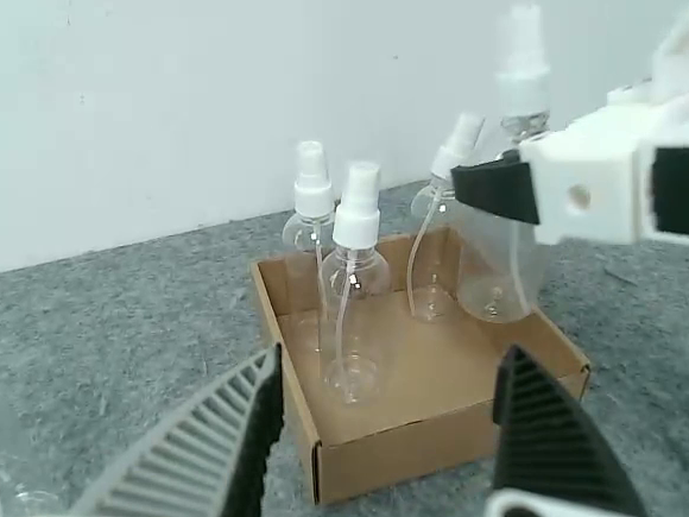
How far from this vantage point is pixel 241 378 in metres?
0.111

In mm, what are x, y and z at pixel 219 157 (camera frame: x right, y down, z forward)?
(-111, -89, 474)

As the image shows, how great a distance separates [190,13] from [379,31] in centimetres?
15.7

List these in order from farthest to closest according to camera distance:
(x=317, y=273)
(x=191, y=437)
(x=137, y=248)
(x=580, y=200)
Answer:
(x=137, y=248) > (x=317, y=273) > (x=580, y=200) > (x=191, y=437)

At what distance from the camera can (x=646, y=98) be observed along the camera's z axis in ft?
0.602

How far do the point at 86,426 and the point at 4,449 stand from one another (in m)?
0.042

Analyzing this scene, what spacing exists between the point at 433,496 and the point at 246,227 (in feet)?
0.956

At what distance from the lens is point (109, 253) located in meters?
0.456

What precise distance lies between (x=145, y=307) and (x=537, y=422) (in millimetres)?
350

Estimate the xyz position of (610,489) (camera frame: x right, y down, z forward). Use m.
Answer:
(0.040, 0.035, 0.081)

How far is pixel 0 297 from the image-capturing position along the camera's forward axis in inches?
16.17

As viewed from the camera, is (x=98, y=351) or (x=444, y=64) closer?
(x=98, y=351)

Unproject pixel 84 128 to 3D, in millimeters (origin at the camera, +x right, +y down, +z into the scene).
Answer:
(-204, -102, 423)

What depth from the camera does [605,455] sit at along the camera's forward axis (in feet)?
0.288

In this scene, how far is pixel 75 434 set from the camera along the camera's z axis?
31.2 centimetres

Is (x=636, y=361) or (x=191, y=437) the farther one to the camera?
(x=636, y=361)

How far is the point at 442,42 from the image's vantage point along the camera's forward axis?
492mm

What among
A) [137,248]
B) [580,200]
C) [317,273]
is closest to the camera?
[580,200]

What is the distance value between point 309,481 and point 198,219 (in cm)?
29.3

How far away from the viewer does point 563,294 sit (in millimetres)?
417

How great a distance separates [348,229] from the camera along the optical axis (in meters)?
0.281

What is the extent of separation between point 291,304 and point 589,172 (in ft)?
0.809
